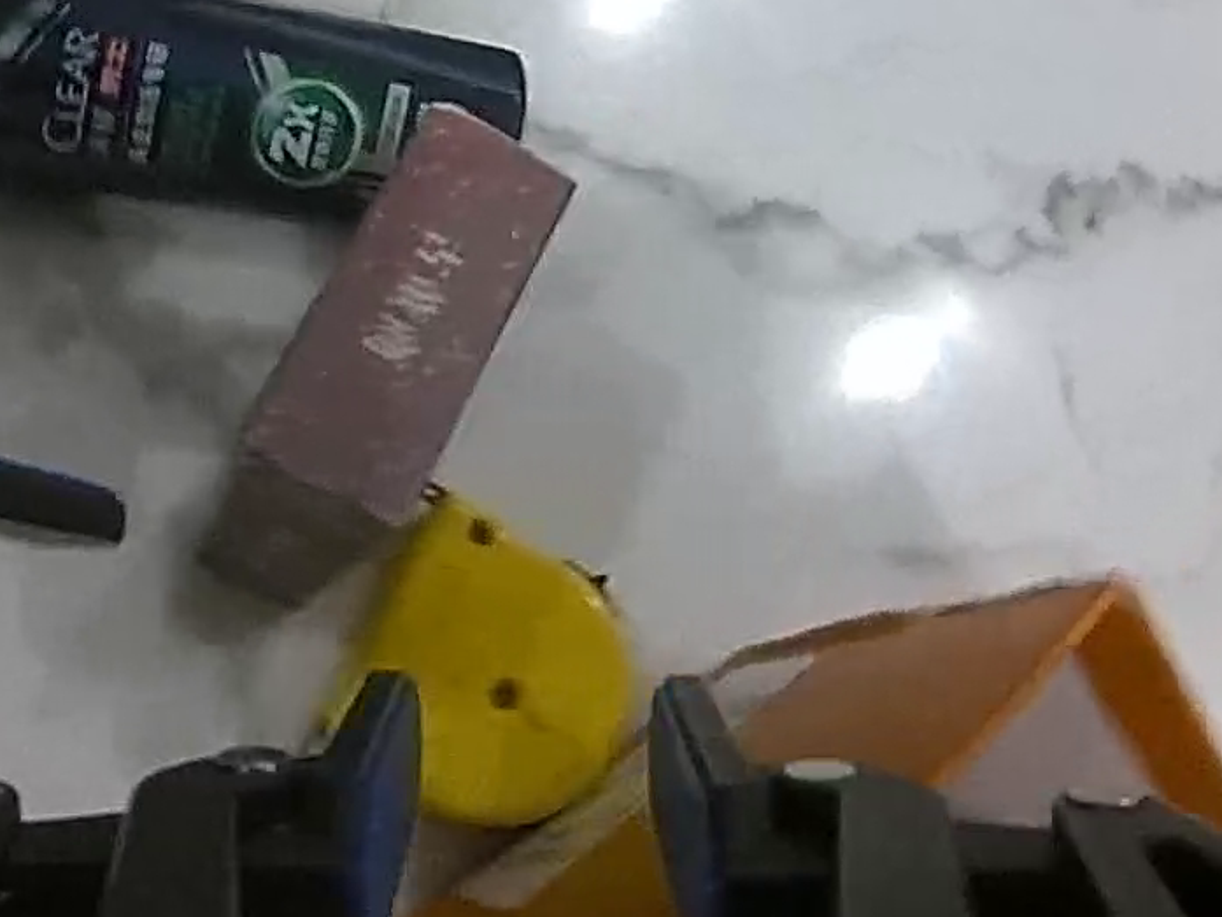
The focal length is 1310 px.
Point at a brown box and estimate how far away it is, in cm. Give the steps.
Pixel: (351, 421)
Endpoints: (301, 323), (465, 406)
Size in pixels = sqrt((465 - 301)**2 + (406 - 323)**2) = 184 px
Physical size ~ 2.3 cm
Distance = focal length * physical size / size in pixels = 1310 * 2.3 / 184 = 16.4 cm
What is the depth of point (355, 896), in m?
0.092
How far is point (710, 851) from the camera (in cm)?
10.0
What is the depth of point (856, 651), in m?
0.198
